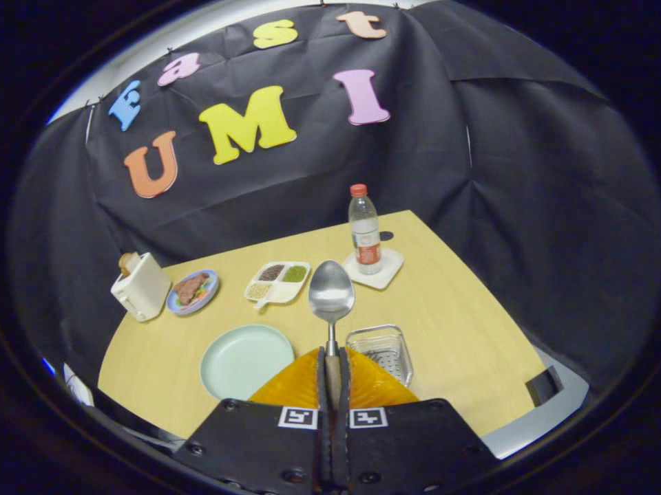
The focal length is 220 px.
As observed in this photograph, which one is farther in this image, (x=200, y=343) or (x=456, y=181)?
(x=456, y=181)

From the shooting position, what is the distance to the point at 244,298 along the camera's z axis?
1.775 ft

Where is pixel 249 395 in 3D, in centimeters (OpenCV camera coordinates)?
(-14.2, 28.6, 27.4)

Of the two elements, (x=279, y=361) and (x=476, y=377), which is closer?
(x=476, y=377)

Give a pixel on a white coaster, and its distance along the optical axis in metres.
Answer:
(383, 273), 0.511 metres

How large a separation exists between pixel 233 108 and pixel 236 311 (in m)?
0.87

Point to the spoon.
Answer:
(331, 297)

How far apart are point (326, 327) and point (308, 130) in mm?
798

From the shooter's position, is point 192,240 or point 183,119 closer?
point 183,119

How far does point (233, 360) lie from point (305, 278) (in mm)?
290

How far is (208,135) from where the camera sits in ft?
2.31

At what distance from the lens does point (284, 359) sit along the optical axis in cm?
34.4

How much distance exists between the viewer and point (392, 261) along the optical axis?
1.780 feet

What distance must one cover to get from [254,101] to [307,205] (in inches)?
23.02

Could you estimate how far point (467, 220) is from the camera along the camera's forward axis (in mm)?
936

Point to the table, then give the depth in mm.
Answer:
[444,309], 379 mm

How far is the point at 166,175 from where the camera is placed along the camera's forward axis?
732 millimetres

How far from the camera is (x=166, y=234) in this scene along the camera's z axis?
850mm

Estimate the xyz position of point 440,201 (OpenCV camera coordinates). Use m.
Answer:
(0.495, -0.243, 0.903)

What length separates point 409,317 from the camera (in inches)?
15.19
